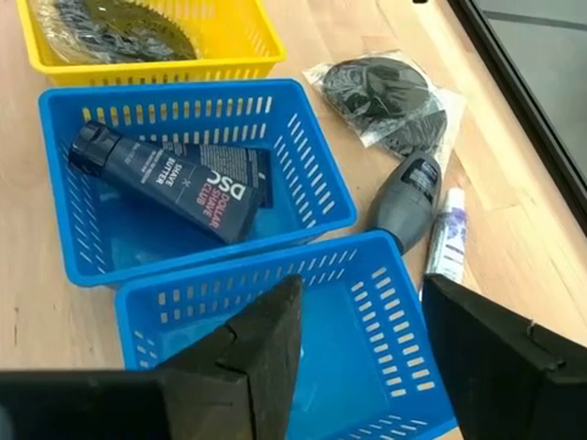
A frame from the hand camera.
Which is further off, pixel (431,48) or pixel (372,406)?
Answer: Pixel (431,48)
So which is further, the blue basket at pixel (296,159) or the dark tube at pixel (169,181)?
Answer: The blue basket
How far apart, point to point, are the blue basket at pixel (296,159) and the dark tube at pixel (169,181)? (in millimetres) Roughly is fine.
Answer: Approx. 92 mm
At what distance from the camera does pixel (185,408) appear? (in millimetres) Roughly is fine.
Answer: Approx. 39 mm
Length of the straight line joining pixel (372,406) and pixel (426,287)? (in millimetres) Roughly is fine.
Answer: Approx. 168 mm
At what distance from the camera does pixel (426,287) appear? (in millimetres) Roughly is fine.
Answer: Approx. 107 mm
Depth of pixel (181,128) from the viewer? (in millimetres) Roughly is fine.
Answer: Approx. 265 mm
